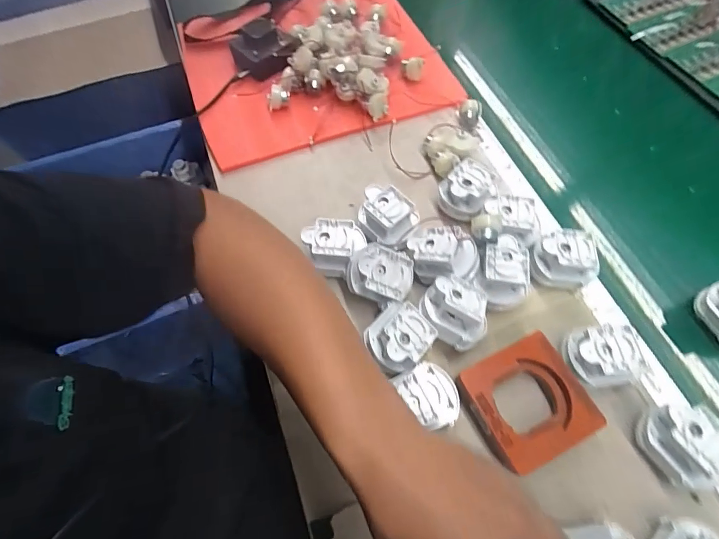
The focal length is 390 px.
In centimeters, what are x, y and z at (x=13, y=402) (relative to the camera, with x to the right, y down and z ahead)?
(-16.8, 6.5, 18.9)

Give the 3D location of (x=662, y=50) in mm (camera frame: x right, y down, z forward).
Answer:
(492, -355, 632)

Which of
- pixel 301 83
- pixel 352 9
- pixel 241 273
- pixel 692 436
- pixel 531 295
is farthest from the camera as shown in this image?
pixel 352 9

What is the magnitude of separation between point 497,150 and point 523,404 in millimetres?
337

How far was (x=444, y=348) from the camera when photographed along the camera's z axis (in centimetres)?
41.5

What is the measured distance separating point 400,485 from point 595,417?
23.9cm

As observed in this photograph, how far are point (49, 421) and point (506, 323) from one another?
39.0 cm

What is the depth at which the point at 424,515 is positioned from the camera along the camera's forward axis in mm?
203

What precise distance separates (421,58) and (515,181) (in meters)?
0.23

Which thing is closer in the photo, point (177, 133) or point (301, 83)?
point (301, 83)

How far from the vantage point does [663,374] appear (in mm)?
409

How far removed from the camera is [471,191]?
17.57 inches

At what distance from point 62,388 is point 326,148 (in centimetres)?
41.2

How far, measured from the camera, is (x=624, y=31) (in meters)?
0.69

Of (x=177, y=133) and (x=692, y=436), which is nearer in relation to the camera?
(x=692, y=436)

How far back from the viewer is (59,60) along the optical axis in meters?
1.03

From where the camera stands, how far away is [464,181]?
1.493ft

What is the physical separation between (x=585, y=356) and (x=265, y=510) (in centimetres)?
31.2

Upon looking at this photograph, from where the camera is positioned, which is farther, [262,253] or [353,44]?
[353,44]

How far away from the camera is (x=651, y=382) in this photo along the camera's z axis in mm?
394

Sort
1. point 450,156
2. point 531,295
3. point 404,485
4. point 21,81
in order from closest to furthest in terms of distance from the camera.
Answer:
point 404,485 → point 531,295 → point 450,156 → point 21,81

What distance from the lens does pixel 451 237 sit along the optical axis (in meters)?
0.42

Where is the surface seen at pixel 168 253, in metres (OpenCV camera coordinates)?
(-0.127, -0.011, 0.258)
